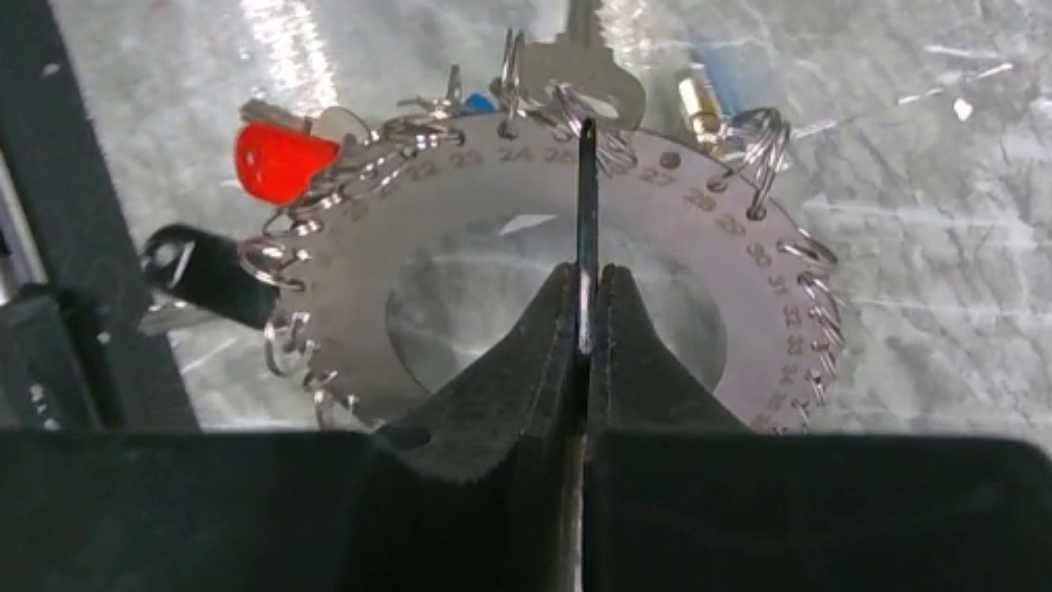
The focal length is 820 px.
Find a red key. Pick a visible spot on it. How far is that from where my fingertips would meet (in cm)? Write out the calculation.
Where the fingertips would meet: at (590, 283), depth ≈ 14.9 cm
Red key: at (278, 159), depth ≈ 23.1 cm
Ahead = object depth - fingertip depth = 23.1 - 14.9 = 8.2 cm
Right of the fingertips ≈ -9.1 cm
Down from the fingertips ≈ -2.5 cm
Straight-line distance = √(ahead² + right² + down²) = √(8.2² + (-9.1)² + (-2.5)²) = 12.5 cm
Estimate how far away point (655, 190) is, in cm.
17.1
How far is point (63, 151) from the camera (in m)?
0.240
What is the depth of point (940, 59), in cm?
26.1
